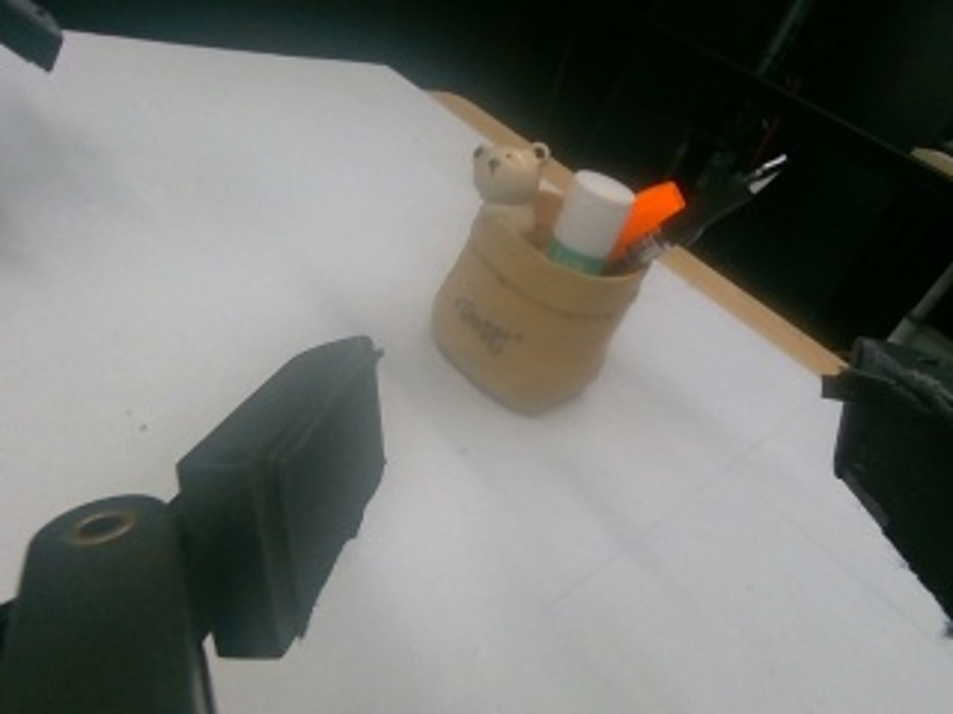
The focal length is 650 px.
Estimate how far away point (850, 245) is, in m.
1.60
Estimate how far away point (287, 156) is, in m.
0.41
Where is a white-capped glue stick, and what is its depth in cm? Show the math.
Location: (600, 200)
Opposite edges: (573, 266), (608, 177)
Size in the image = sqrt((608 - 573)^2 + (266 - 177)^2) = 96 px
Real size ≈ 3.7 cm
Distance from the camera = focal length * real size / size in the image = 650 * 3.7 / 96 = 25.1 cm
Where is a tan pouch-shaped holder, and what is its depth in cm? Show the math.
Location: (525, 316)
Opposite edges: (457, 262), (607, 340)
Size in the image = sqrt((607 - 457)^2 + (340 - 262)^2) = 169 px
Real size ≈ 7.4 cm
Distance from the camera = focal length * real size / size in the image = 650 * 7.4 / 169 = 28.5 cm
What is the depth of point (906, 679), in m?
0.25
